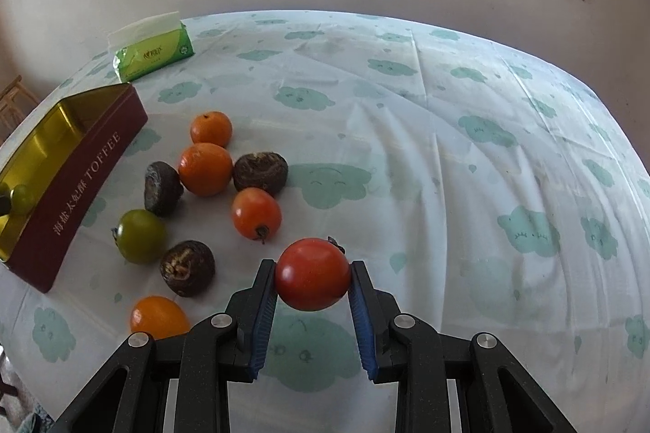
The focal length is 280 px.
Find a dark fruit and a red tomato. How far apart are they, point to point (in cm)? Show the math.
Dark fruit: pixel (187, 264), depth: about 14.9 cm
Red tomato: pixel (311, 272), depth: about 10.3 cm
Gap across the image: about 7.3 cm
Depth gap = 14.9 - 10.3 = 4.6 cm
Distance = sqrt(gap across the image^2 + depth gap^2) = sqrt(7.3^2 + 4.6^2) = 8.6 cm
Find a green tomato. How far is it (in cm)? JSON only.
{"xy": [140, 237], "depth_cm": 15.2}
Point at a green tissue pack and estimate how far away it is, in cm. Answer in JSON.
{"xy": [152, 42], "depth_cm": 34.1}
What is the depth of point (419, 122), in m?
0.252
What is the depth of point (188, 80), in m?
0.332
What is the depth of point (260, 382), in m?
0.125
